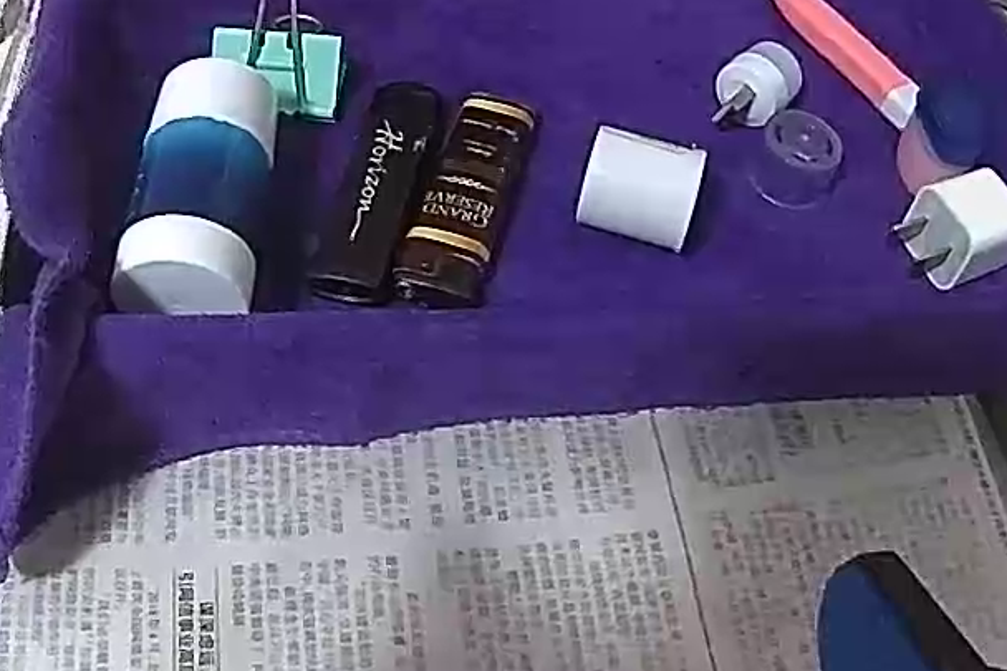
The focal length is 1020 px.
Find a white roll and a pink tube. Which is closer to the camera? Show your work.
White roll: pixel (643, 189), depth: about 27.1 cm
Pink tube: pixel (842, 57), depth: about 33.8 cm
Depths: 27.1 < 33.8
Answer: white roll
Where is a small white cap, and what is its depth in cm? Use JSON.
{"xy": [754, 82], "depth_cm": 30.8}
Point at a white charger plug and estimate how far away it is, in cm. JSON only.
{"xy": [974, 231], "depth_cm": 26.5}
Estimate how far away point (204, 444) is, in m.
0.248
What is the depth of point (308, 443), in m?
0.251
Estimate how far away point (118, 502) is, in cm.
23.9
